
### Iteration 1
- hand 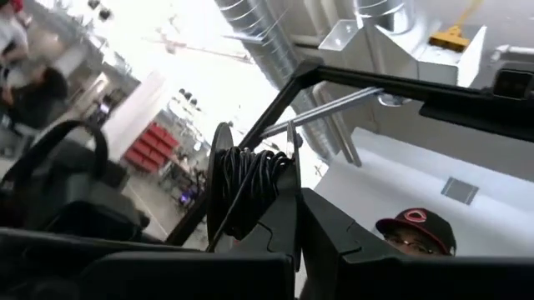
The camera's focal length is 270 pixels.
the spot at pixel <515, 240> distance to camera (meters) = 2.373
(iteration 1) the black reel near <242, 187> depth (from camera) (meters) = 0.116

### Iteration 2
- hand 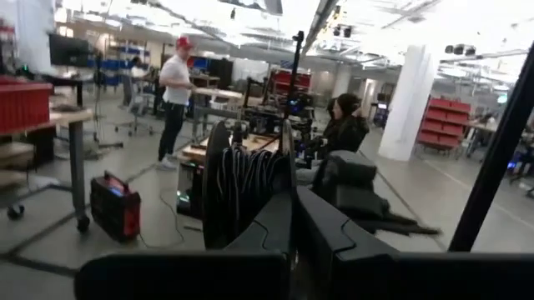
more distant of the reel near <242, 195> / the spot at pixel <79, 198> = spot at pixel <79, 198>
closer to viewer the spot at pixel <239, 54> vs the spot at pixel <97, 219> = spot at pixel <97, 219>

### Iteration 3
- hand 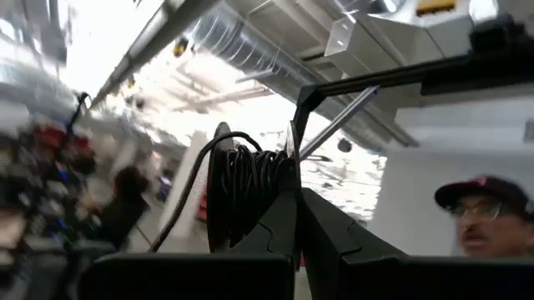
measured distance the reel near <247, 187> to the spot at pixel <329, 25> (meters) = 2.468
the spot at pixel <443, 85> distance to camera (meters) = 0.494
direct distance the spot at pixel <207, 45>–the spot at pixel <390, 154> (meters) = 2.590

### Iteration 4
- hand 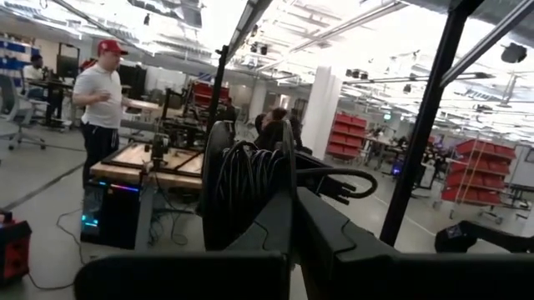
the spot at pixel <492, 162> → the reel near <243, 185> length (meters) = 5.648
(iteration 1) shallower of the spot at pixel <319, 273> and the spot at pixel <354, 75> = spot at pixel <319, 273>
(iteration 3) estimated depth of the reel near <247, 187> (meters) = 0.118
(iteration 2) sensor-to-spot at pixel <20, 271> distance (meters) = 1.666
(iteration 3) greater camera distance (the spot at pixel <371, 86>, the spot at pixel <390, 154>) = spot at pixel <390, 154>
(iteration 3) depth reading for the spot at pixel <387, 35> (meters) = 1.618
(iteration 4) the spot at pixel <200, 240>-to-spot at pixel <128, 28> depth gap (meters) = 2.422
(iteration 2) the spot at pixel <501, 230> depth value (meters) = 3.369
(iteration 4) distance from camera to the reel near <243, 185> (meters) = 0.115
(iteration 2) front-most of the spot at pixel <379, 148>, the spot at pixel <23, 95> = spot at pixel <23, 95>
